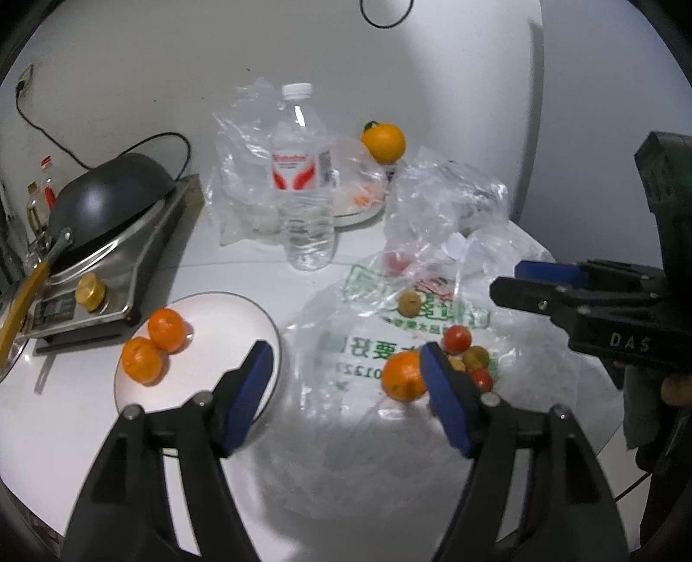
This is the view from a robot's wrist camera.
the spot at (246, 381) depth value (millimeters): 84
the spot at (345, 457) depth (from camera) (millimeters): 162
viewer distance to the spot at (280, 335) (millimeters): 253
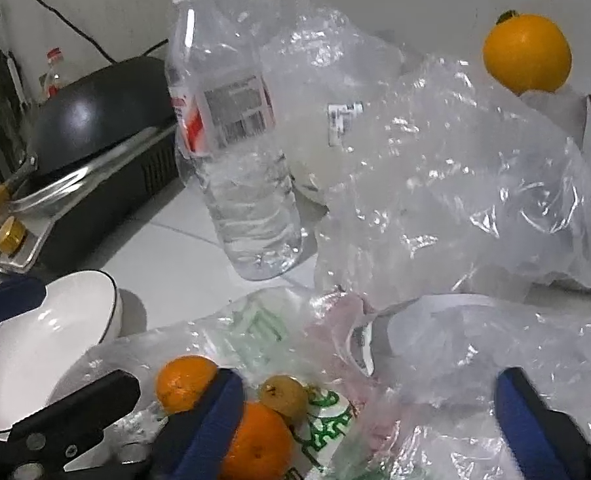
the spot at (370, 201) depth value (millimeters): 178
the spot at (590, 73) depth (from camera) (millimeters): 366
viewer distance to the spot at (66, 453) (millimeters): 100
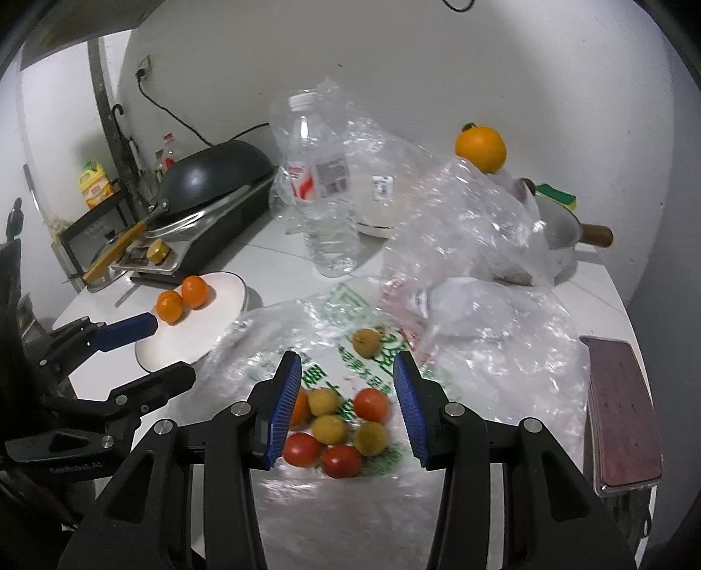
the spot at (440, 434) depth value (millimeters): 67
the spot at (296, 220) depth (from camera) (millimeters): 459
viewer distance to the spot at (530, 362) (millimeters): 152
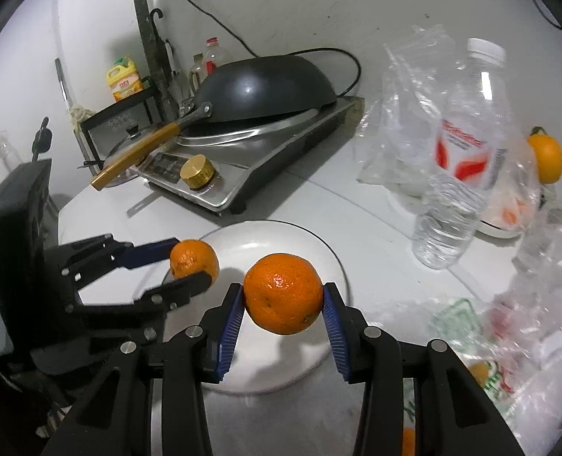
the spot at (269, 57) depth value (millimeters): 328
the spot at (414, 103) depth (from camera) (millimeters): 178
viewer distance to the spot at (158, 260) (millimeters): 174
